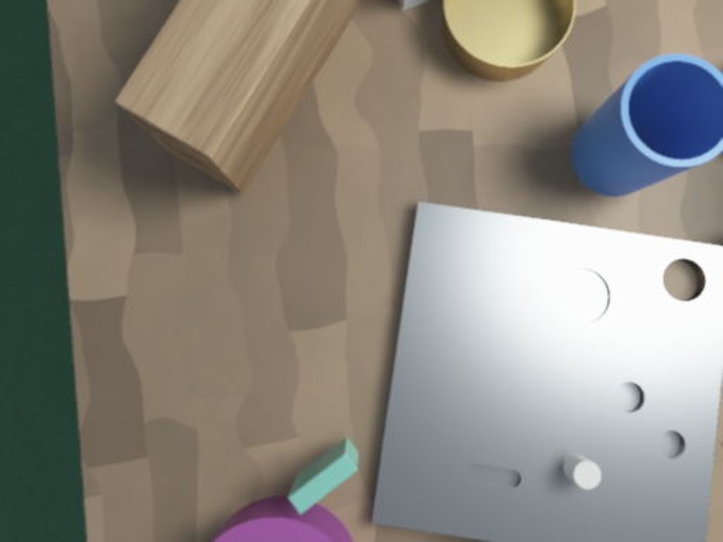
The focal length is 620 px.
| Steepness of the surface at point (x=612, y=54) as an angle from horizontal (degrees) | 0 |
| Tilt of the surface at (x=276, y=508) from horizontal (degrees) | 90 |
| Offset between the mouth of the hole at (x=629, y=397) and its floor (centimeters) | 0.7 |
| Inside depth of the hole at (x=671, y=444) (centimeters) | 0.7 |
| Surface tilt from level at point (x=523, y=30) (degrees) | 0 |
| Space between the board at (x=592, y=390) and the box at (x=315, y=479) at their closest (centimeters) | 1.5 |
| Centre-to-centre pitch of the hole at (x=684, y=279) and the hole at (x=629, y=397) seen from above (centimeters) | 8.8 |
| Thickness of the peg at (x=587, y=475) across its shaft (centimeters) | 1.7 |
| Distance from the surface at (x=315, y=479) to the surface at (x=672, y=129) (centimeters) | 32.0 |
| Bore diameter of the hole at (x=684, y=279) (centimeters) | 3.0 |
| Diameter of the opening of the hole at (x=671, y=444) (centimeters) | 1.8 |
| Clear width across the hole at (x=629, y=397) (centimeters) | 2.0 |
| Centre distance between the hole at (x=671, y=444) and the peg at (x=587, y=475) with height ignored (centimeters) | 6.5 |
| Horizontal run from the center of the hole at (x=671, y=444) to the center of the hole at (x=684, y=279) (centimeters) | 11.0 |
